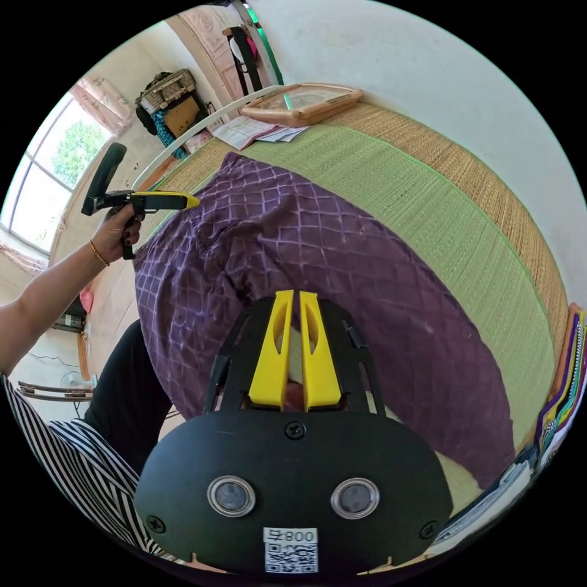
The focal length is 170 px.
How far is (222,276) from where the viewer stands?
0.905 feet

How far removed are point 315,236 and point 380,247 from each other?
0.342 ft

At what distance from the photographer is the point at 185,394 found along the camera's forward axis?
240 mm

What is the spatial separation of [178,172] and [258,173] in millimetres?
437

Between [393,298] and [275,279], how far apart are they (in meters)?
0.177

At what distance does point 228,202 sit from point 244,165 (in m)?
0.130

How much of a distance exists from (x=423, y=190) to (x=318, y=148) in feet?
0.885

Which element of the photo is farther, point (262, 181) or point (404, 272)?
point (262, 181)

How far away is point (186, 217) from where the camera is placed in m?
0.342

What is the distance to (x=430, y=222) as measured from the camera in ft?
0.759

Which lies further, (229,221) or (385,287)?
(229,221)

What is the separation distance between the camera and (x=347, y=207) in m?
0.269

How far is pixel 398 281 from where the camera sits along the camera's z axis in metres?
0.224

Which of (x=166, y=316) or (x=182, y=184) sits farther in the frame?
(x=182, y=184)

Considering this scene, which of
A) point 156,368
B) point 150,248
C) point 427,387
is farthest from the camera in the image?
point 150,248

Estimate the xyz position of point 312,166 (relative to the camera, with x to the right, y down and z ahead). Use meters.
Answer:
(0.047, -0.306, 0.320)

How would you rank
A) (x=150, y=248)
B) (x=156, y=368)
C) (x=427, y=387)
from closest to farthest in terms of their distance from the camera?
(x=427, y=387)
(x=156, y=368)
(x=150, y=248)

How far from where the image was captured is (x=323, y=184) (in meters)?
0.300

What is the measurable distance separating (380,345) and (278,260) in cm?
19.8

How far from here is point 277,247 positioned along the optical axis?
27.3 cm

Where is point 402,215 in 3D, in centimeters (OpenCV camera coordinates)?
(19.7, -15.1, 24.8)

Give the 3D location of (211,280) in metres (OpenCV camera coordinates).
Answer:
(-0.144, -0.033, 0.281)

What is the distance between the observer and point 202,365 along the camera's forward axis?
0.824 ft
